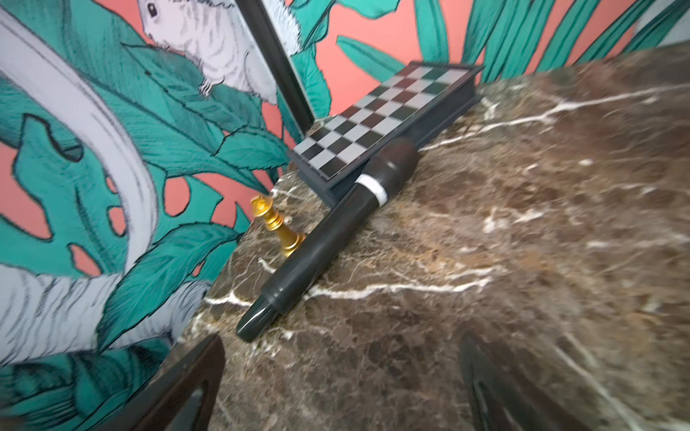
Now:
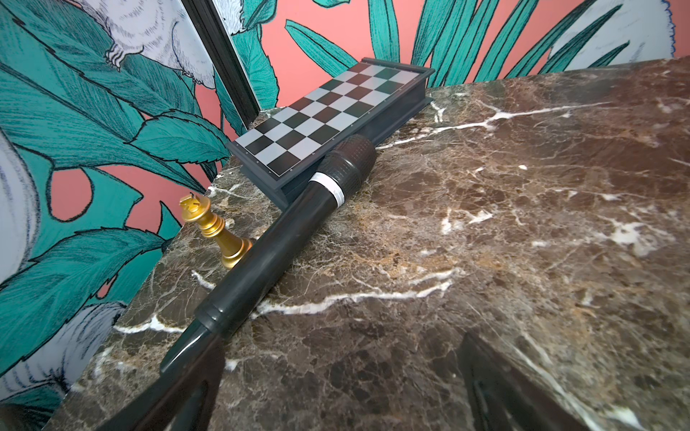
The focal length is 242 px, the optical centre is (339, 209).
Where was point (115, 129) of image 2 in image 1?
[205, 145]
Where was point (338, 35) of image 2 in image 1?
[386, 43]
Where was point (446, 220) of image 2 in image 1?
[490, 218]
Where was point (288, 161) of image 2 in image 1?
[336, 165]
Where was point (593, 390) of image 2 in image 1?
[647, 398]
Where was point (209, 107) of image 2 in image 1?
[272, 121]
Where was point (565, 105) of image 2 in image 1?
[649, 88]
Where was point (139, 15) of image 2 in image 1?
[221, 52]
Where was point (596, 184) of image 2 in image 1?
[680, 179]
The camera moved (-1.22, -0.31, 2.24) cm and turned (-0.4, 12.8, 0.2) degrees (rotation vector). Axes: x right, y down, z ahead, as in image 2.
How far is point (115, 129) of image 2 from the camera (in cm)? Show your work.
Same point in image 1: (205, 145)
Lens distortion: small
Corrected for the turn = (205, 145) rotated by (0.4, -12.8, -0.2) degrees = (122, 133)
Shift in x = 122 - 115 = 7 px, too small to triangulate
Estimated depth ≈ 26.3 cm
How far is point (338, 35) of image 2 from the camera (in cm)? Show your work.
Same point in image 1: (386, 43)
Lens distortion: small, but non-square pixels can throw off triangulation
Estimated depth ≈ 36.8 cm
